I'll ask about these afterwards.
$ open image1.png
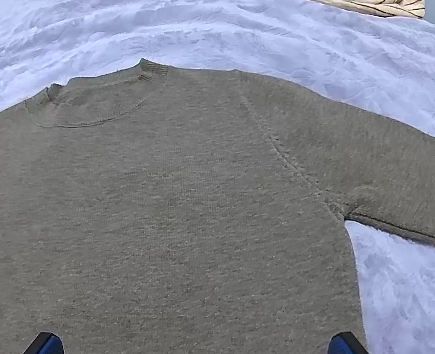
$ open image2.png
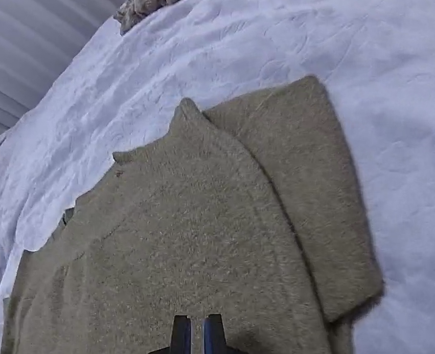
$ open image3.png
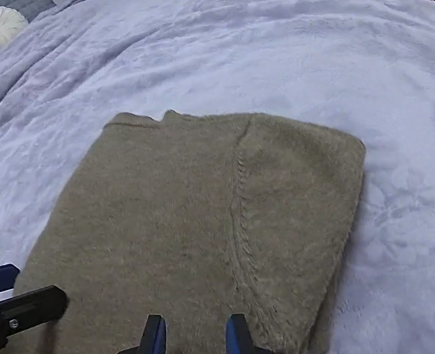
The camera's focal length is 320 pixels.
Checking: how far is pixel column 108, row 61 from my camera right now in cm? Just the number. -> 60.8
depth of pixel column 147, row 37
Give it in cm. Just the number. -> 56.3
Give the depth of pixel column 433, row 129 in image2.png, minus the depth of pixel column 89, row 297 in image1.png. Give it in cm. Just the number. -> -5.0
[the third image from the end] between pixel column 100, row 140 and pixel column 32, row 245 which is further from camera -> pixel column 100, row 140
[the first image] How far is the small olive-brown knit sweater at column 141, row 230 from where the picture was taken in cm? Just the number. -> 21.4
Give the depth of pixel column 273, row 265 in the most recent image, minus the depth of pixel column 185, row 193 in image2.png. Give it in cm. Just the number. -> -7.5
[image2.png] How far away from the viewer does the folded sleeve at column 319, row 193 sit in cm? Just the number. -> 14.9
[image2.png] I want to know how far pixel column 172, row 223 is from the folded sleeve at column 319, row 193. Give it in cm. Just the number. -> 10.0
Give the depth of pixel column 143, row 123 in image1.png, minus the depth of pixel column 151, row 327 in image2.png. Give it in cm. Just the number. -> 12.7
